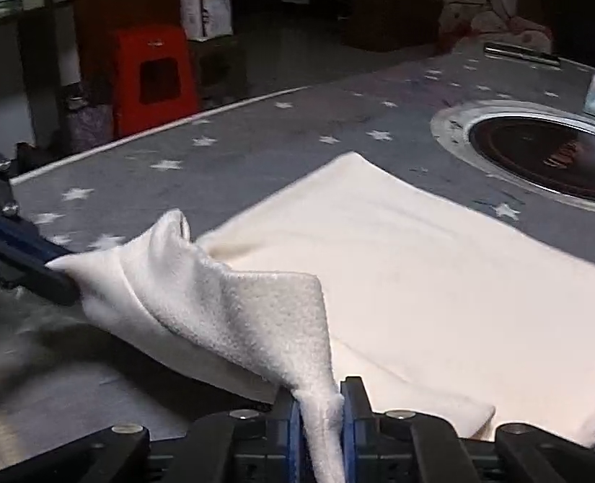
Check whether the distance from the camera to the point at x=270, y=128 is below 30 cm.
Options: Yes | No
No
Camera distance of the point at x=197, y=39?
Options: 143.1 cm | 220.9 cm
220.9 cm
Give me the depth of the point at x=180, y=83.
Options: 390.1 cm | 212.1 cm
212.1 cm
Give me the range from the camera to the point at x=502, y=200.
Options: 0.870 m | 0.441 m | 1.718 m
0.441 m
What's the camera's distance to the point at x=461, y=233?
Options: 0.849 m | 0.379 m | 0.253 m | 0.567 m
0.379 m
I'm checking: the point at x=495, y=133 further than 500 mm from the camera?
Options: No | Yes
Yes
